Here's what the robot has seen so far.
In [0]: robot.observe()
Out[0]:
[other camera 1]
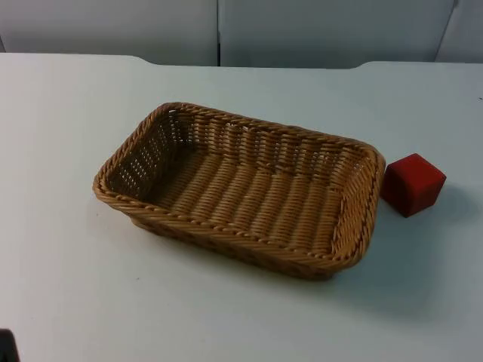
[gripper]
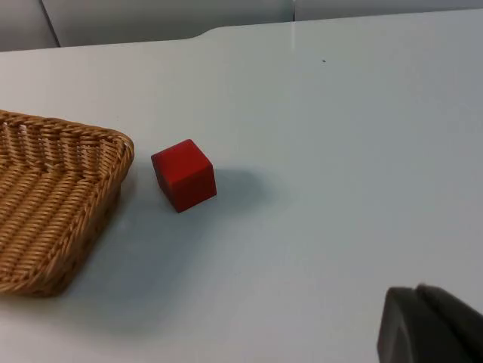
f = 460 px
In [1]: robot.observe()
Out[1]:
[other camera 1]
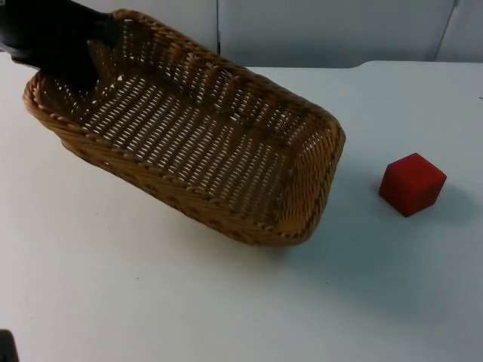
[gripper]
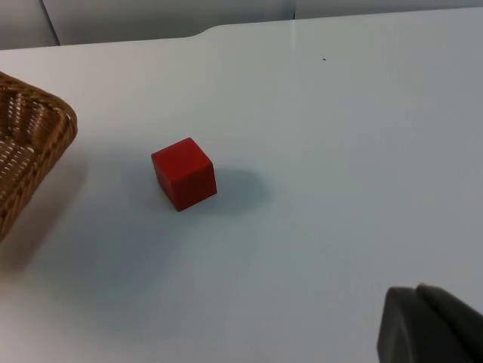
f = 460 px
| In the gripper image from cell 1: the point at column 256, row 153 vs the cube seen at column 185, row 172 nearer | The cube seen at column 185, row 172. |
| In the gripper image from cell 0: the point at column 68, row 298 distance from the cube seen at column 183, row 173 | 16.3 cm. |
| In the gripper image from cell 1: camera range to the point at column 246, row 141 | 57.0 cm. |
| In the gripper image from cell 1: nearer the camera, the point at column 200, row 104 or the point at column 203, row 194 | The point at column 203, row 194. |
